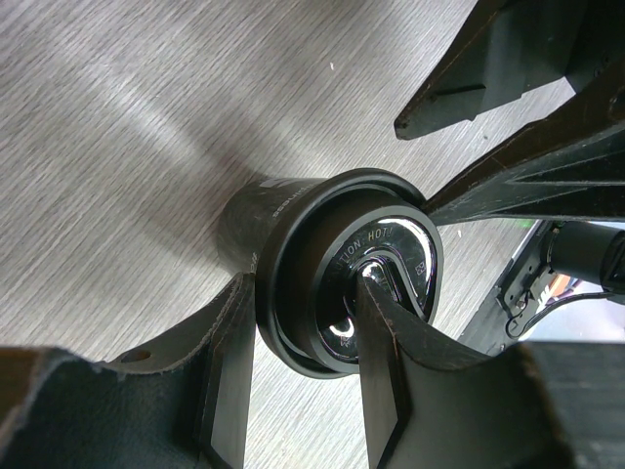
Euclidean pixel <434, 149>–pixel <413, 335> (meters) = 0.25
Euclidean distance pixel <145, 291> to pixel <377, 407> (meters) = 0.15
Euclidean pixel <209, 40>–pixel <99, 311> (meters) = 0.15
camera range gap pixel <434, 149> over pixel <99, 311> (meters) = 0.11
